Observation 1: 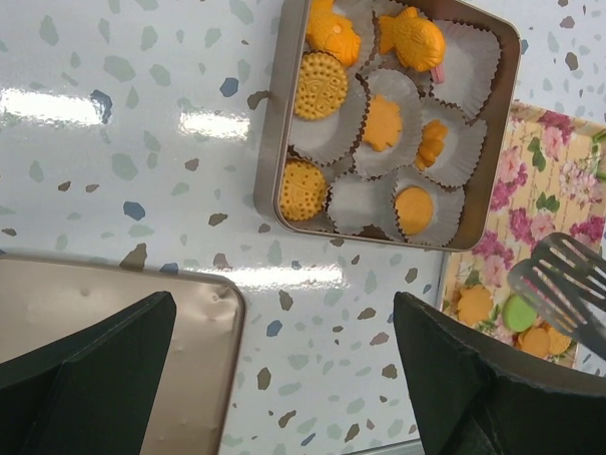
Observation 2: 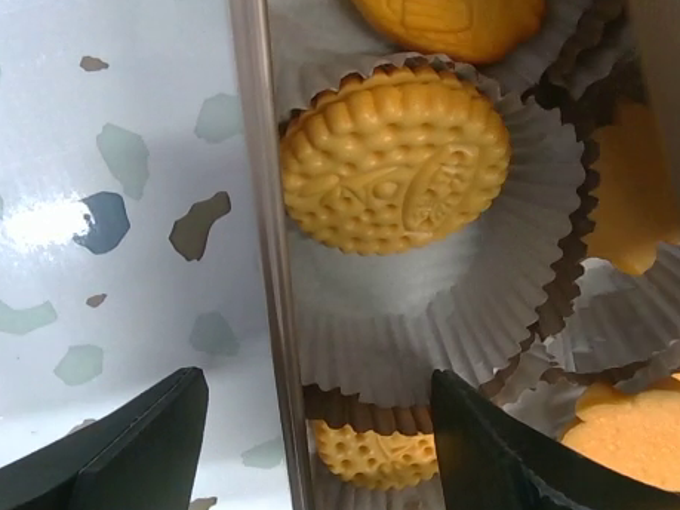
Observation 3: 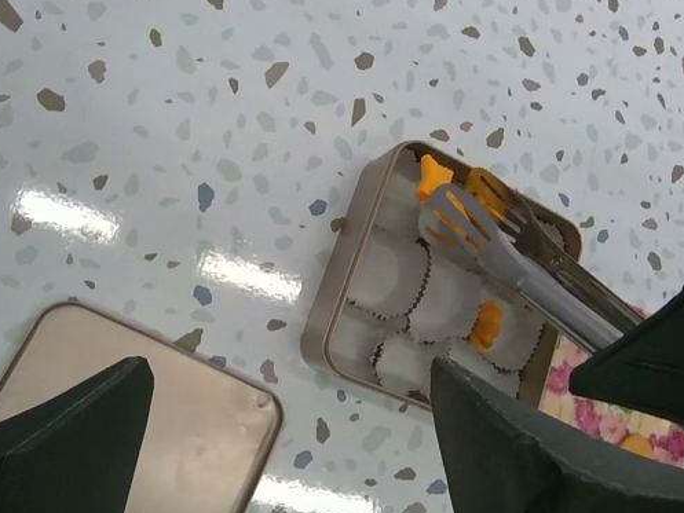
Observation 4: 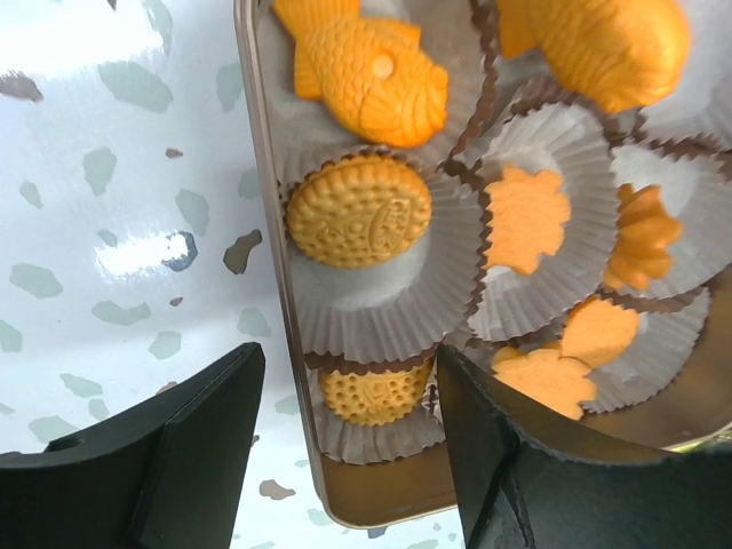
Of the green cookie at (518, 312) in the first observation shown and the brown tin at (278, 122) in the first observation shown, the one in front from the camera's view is the brown tin.
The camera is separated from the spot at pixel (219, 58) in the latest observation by 13.7cm.
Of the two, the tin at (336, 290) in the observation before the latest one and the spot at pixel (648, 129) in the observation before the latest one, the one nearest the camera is the tin at (336, 290) in the observation before the latest one.
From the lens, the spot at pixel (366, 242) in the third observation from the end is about 12.8cm away.
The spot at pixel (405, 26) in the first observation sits 29.7cm from the camera.
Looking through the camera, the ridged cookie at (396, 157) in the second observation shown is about 10.9cm away.
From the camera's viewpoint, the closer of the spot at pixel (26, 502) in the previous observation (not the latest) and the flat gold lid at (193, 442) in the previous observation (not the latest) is the spot at pixel (26, 502) in the previous observation (not the latest).
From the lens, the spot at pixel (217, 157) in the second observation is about 13.2cm away.
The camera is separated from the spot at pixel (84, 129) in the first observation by 26.2cm.
